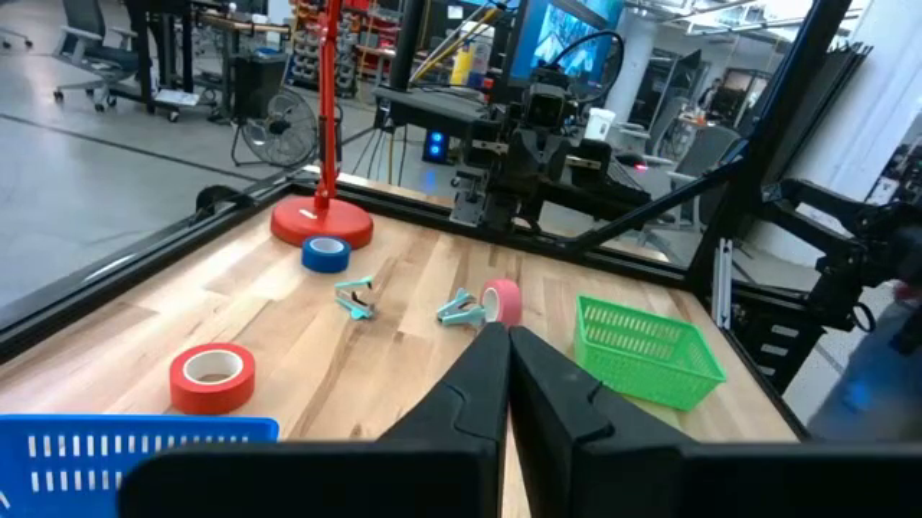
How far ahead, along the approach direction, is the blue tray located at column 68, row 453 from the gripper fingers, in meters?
0.127 m.
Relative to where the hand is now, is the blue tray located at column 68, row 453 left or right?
Left.
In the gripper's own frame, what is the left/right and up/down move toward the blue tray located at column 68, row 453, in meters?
Left: 0.251 m and down: 0.148 m.
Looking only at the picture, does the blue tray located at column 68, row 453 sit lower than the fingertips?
Yes.
